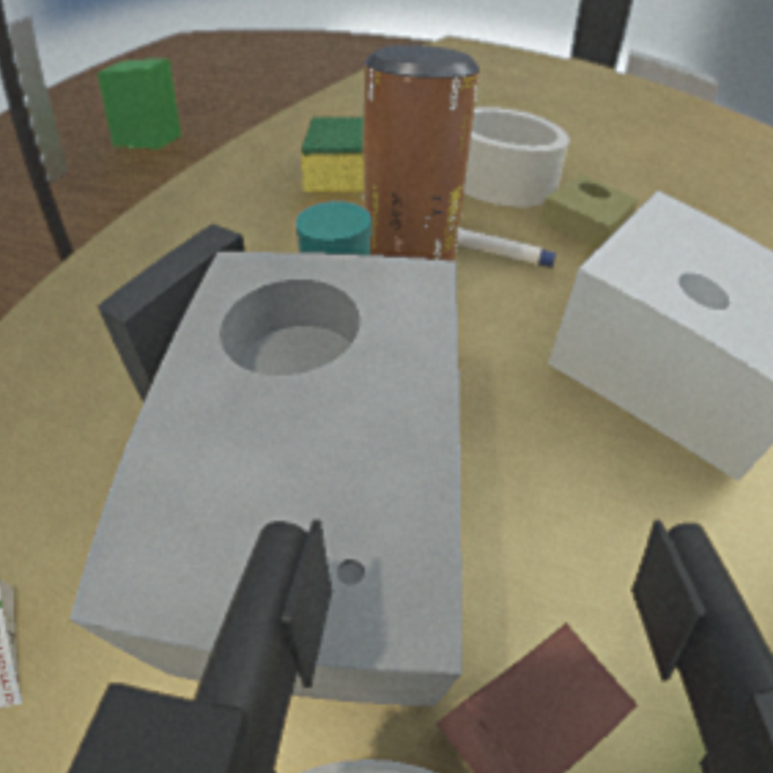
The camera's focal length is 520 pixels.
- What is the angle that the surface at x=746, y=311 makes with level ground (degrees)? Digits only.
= 0
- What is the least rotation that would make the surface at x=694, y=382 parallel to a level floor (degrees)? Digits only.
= 90
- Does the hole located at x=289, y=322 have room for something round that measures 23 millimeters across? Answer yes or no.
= yes
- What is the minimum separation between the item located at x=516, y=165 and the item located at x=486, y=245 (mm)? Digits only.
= 62
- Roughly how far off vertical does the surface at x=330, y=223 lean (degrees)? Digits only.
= 90
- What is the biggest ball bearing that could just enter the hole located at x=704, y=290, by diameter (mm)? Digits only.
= 28
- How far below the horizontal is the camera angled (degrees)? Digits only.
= 49
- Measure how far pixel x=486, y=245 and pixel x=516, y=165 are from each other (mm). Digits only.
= 79
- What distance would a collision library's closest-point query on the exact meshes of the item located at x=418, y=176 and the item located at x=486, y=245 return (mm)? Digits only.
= 17
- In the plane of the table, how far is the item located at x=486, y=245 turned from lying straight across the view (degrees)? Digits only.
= 19
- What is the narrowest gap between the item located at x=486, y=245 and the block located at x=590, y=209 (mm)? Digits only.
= 44
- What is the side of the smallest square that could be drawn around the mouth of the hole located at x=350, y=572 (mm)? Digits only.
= 7
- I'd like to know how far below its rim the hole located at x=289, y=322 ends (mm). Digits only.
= 24
